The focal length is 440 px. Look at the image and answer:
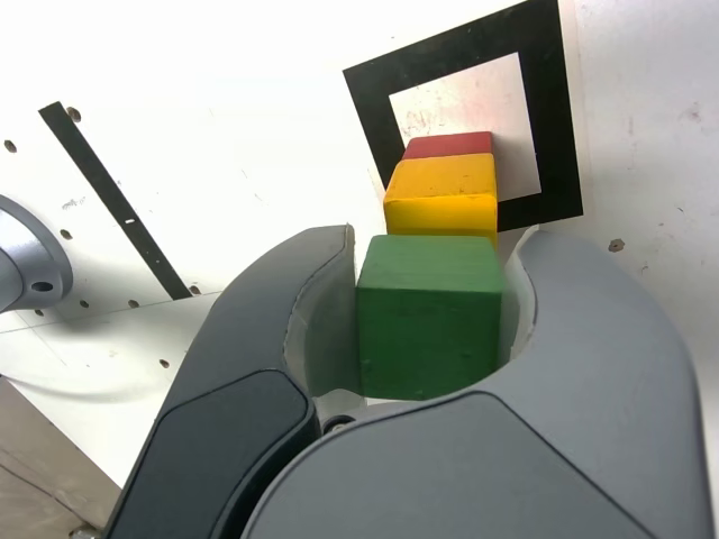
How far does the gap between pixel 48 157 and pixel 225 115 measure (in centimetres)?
13.7

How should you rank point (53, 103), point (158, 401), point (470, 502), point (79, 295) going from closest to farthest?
point (470, 502), point (53, 103), point (79, 295), point (158, 401)

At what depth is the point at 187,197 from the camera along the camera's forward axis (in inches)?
10.95

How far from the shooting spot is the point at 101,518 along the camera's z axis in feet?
9.040

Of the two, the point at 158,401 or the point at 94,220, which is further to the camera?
the point at 158,401

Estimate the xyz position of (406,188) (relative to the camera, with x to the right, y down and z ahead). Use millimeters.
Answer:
(18, -30, 161)

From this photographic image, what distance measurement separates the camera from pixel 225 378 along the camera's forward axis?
0.244ft

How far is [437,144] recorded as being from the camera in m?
0.211

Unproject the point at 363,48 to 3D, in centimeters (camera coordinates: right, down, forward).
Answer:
(0.4, -10.5, 20.7)

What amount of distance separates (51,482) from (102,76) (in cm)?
323.1

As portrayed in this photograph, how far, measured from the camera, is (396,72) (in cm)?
21.0

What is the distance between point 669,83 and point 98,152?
0.310 m

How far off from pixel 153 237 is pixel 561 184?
0.260m

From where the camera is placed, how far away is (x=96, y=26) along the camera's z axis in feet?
0.751

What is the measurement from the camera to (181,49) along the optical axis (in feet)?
0.743

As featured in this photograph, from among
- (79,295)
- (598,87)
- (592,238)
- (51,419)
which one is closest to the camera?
(598,87)

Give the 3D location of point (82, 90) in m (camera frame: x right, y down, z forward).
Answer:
(-0.159, -0.104, 0.252)

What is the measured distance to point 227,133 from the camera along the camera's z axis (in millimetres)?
247

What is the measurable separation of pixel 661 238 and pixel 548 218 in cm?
5.7

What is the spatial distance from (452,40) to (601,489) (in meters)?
0.196

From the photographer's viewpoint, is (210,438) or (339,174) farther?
(339,174)

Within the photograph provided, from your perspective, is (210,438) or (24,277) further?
(24,277)

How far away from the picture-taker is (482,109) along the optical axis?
21.1cm
